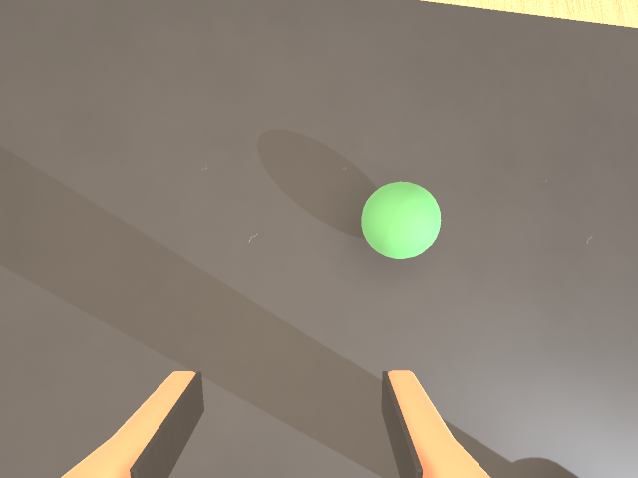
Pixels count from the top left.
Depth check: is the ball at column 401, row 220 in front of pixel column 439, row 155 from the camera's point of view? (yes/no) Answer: Yes
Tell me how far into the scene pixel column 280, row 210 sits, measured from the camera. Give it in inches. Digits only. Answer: 9.2
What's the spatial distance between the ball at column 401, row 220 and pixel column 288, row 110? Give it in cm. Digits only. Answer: 14.0
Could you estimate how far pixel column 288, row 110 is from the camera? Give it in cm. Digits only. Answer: 24.7
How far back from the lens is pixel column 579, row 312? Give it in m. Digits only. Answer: 0.257
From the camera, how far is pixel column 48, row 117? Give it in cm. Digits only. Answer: 21.9
